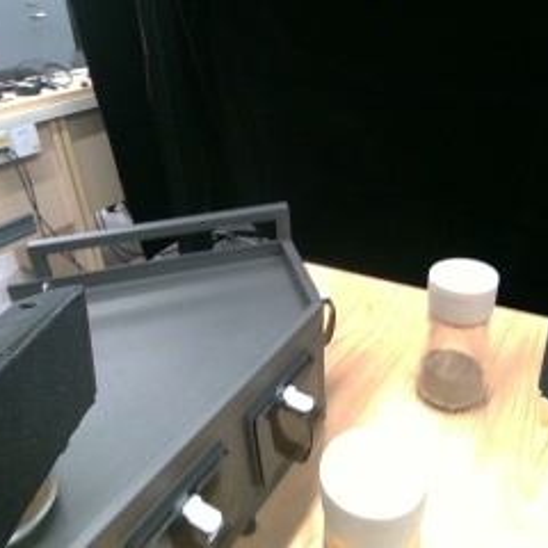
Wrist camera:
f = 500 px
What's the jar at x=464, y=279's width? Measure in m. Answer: 0.045 meters
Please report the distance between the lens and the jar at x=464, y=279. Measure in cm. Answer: 39.3 centimeters
